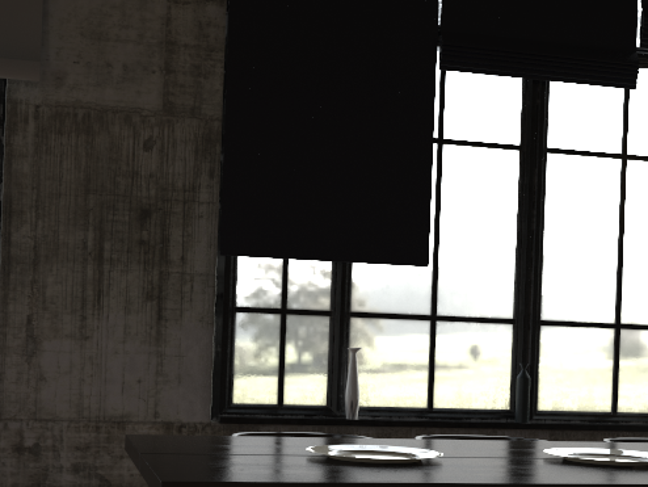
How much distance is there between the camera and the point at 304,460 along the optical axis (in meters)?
4.24

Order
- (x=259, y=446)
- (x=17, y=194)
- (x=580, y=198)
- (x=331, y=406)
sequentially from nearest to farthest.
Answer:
(x=259, y=446), (x=17, y=194), (x=331, y=406), (x=580, y=198)

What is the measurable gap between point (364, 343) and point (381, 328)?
132 millimetres

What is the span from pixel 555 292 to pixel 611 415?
2.75 feet

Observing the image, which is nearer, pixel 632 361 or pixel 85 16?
pixel 85 16

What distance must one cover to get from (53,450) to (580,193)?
343cm

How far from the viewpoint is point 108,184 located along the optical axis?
248 inches

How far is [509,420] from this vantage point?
6.82m

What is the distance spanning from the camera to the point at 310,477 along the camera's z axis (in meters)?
3.72

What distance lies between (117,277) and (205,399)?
2.67 ft

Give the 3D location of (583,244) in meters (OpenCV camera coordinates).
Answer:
(1.57, 0.01, 7.05)

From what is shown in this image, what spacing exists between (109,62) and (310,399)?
2151 millimetres

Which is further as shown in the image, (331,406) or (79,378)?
(331,406)

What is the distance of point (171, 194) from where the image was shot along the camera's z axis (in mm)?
6386

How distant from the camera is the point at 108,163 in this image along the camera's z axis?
6319 mm

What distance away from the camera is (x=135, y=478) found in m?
6.23

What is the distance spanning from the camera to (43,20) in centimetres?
629

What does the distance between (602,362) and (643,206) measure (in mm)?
996

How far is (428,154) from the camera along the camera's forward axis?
266 inches

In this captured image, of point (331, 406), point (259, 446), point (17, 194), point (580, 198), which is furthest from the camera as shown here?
point (580, 198)

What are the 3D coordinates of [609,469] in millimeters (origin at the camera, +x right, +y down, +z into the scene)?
(1074, 847, 4300)

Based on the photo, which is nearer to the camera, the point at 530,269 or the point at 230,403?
the point at 230,403

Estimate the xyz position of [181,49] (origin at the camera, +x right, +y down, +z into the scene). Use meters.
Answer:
(-0.77, -1.05, 6.46)
